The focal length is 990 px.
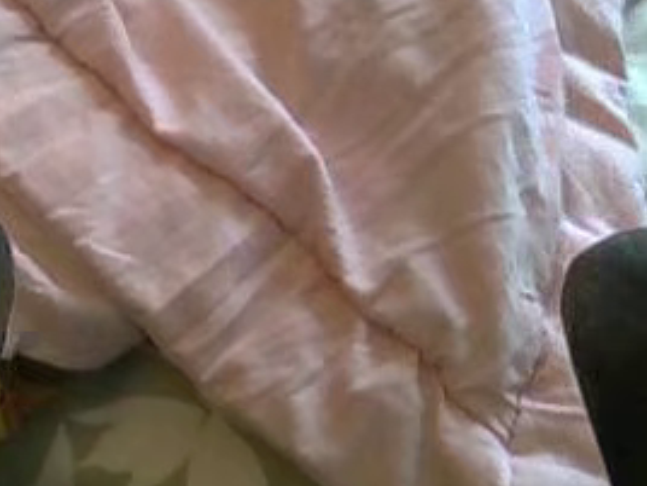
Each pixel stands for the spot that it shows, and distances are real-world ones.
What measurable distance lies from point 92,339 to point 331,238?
83mm

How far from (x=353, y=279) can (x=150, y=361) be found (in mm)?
76

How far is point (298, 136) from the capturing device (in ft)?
1.06

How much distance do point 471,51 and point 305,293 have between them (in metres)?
0.10

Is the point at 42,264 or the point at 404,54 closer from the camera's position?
the point at 42,264

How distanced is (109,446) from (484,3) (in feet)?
0.66

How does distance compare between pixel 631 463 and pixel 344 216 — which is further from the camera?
pixel 344 216

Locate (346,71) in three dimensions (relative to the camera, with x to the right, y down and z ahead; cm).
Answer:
(0.7, -5.9, 34.1)

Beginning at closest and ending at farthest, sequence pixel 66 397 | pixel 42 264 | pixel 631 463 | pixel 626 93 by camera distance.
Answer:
pixel 631 463 < pixel 42 264 < pixel 66 397 < pixel 626 93

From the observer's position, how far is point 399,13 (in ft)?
1.13

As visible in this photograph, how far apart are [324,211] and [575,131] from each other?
0.11m

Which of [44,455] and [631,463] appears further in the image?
[44,455]

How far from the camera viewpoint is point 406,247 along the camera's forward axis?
316 millimetres

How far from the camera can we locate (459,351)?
307 millimetres

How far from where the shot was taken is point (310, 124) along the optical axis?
0.33 m

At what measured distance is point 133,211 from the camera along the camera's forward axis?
30.8cm

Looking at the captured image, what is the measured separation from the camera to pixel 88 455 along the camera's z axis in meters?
0.34

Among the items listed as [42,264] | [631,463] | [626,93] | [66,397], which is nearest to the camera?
[631,463]

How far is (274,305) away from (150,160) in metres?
0.06

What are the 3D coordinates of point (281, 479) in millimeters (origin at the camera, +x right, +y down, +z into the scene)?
(-15, 79, 325)

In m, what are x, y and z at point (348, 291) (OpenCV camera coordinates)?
(0.007, 0.016, 0.314)

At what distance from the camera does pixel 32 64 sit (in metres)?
0.32

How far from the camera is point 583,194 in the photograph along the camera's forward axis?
353 millimetres
